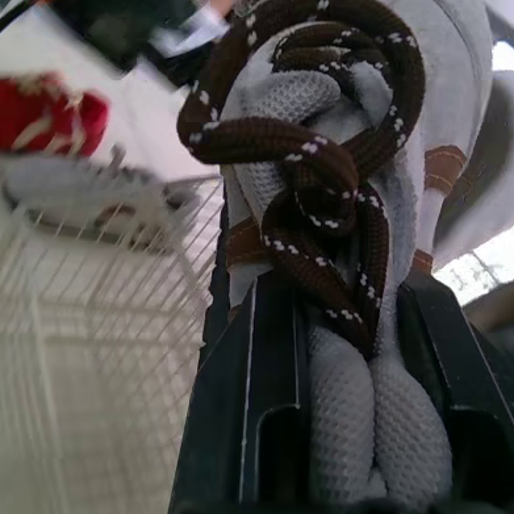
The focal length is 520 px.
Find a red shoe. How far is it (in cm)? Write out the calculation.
Position in the image: (26, 112)
Opposite edges: (0, 149), (4, 78)
Apparent span = sqrt((4 - 0)^2 + (149 - 78)^2) = 71 px
Physical span ≈ 5.8 cm
Depth = focal length * physical span / apparent span = 520 * 5.8 / 71 = 42.5 cm
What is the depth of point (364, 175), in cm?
7.0
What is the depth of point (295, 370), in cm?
6.1
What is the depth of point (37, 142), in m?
0.434
